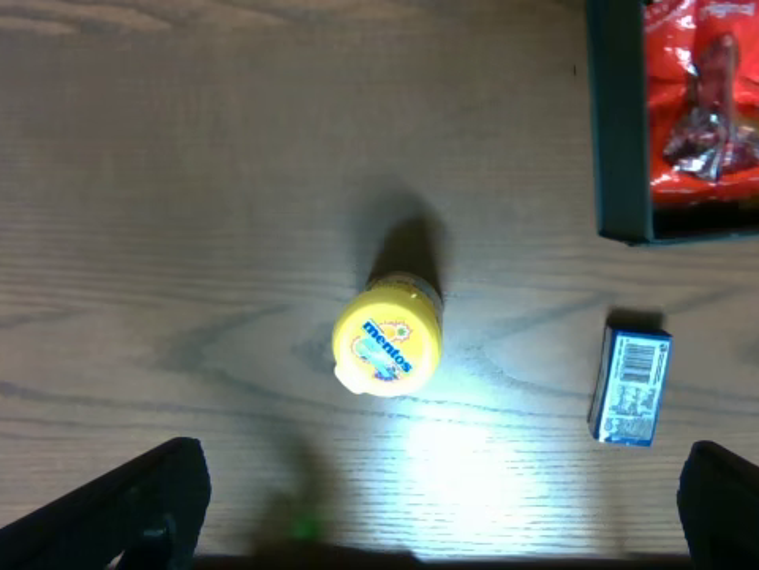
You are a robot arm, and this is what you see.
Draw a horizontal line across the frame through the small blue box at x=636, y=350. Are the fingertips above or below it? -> In the frame, the fingertips are below the small blue box at x=636, y=350.
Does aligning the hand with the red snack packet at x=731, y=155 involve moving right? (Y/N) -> Y
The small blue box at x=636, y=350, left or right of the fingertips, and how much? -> Best guess: 12.6 cm to the right.
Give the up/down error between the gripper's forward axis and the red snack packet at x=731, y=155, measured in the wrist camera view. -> Roughly 1.3 cm up.
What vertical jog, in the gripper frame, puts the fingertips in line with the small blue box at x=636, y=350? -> You'd move 11.0 cm down.
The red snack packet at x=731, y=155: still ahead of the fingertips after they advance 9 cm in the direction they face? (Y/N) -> Y
